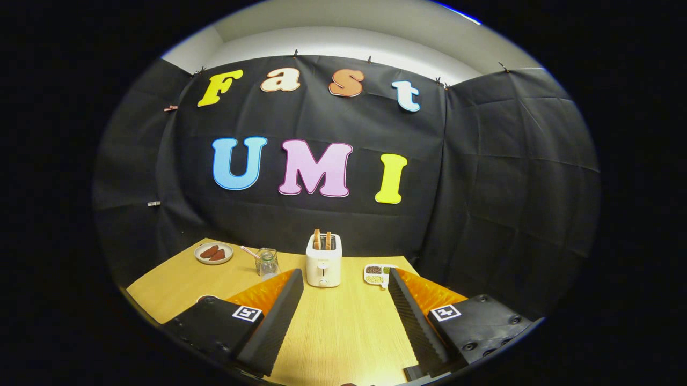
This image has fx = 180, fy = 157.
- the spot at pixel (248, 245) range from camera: 83.6 centimetres
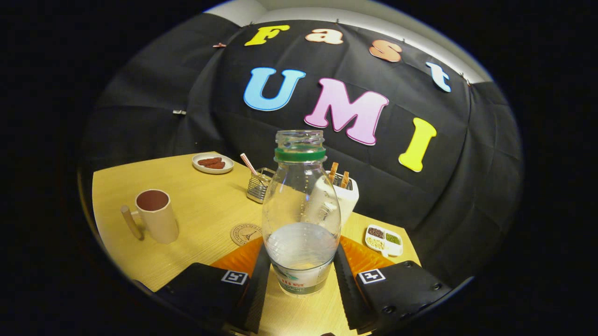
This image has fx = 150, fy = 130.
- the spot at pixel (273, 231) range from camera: 9.6 centimetres
